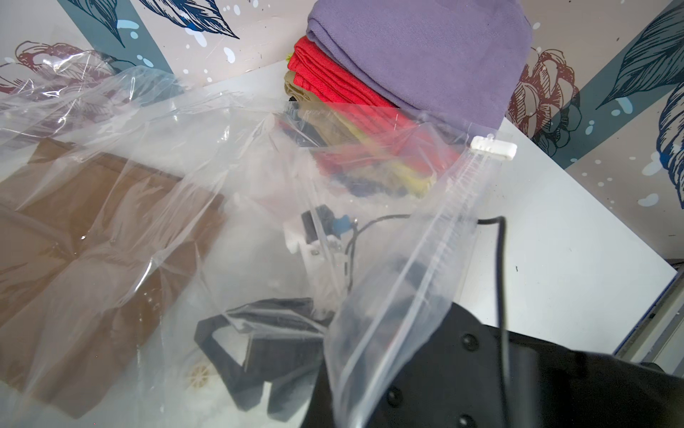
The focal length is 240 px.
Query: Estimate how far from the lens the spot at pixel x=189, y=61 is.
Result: 18.4 inches, roughly.
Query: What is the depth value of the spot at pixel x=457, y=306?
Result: The camera is 3.9 inches from the spot at pixel x=457, y=306.
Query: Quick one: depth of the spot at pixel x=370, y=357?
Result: 3.1 inches, roughly.
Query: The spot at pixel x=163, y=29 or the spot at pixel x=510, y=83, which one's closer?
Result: The spot at pixel x=510, y=83 is the nearer one.
